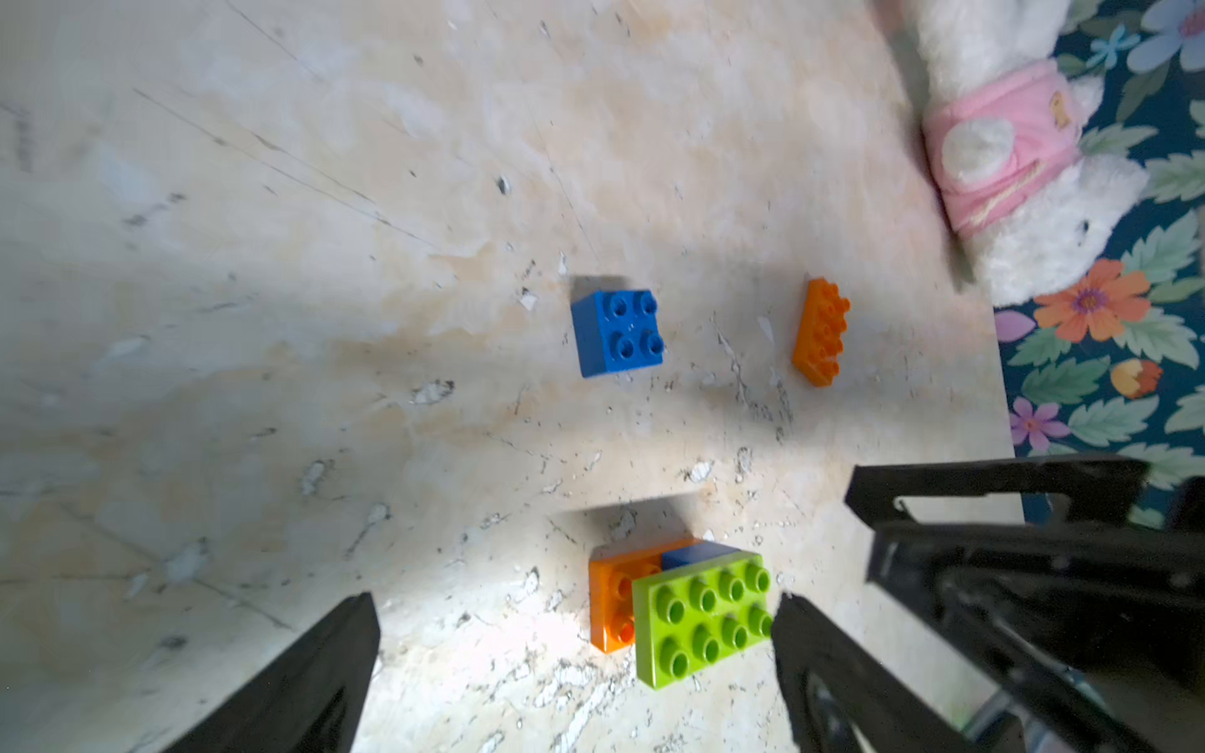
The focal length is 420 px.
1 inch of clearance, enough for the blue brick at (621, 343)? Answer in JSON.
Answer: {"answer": false}
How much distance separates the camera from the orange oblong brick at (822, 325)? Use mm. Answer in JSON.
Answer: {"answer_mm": 274}
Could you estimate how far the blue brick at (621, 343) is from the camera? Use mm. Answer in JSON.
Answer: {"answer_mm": 175}
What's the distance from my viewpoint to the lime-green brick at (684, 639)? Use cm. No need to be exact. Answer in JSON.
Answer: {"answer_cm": 15}
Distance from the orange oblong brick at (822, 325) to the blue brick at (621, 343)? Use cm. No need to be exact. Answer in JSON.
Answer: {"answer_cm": 17}
